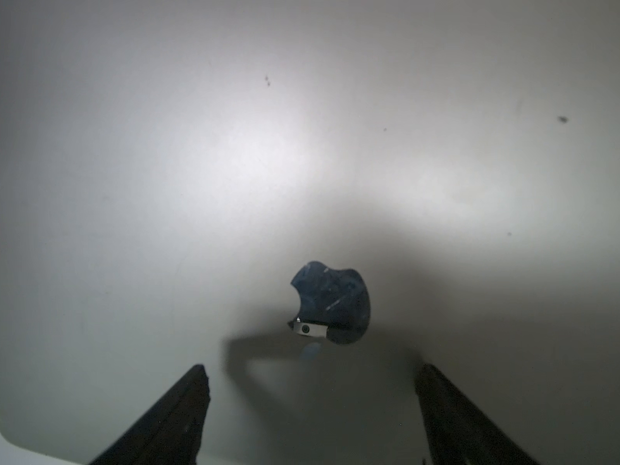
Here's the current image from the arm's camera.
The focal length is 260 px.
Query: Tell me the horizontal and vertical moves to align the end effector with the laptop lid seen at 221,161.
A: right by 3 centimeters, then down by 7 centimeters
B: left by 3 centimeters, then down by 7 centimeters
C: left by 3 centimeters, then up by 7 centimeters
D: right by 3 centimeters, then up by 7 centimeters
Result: C
